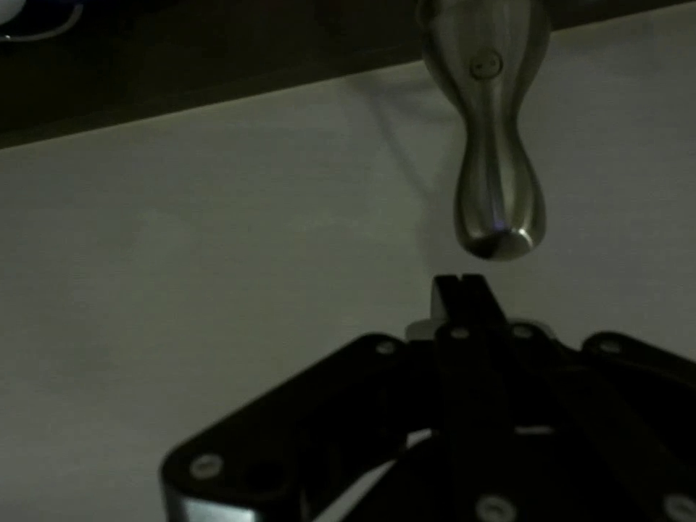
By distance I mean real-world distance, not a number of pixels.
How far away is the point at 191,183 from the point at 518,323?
0.923ft

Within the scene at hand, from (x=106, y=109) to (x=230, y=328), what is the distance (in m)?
0.181

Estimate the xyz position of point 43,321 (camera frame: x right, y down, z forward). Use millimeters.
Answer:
(-214, 43, 383)

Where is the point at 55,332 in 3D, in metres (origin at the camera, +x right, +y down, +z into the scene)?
(-0.203, 0.050, 0.379)

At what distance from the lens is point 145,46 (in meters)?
0.364

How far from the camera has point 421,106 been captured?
319 millimetres

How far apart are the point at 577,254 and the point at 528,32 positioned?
0.448 ft

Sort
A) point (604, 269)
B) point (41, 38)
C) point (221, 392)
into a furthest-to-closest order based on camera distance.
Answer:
point (41, 38) > point (221, 392) > point (604, 269)

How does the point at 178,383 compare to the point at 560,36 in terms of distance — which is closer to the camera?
the point at 560,36

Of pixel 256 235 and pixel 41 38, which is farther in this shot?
pixel 41 38

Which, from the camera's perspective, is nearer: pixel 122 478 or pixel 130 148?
pixel 122 478

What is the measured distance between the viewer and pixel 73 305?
14.86 inches

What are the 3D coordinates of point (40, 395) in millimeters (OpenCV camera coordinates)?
(-212, 93, 375)

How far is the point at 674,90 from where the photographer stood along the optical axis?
0.279 m

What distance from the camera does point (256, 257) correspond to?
0.340 m

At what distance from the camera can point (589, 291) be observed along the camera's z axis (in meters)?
0.279

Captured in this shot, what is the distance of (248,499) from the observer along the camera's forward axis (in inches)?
3.40

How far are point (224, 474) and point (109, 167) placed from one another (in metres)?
0.349

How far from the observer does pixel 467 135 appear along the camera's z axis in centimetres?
17.8

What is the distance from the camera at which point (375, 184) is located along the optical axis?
322 mm

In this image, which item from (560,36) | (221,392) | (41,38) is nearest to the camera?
(560,36)

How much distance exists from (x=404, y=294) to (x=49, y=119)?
0.944ft

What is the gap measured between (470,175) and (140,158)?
0.284 meters
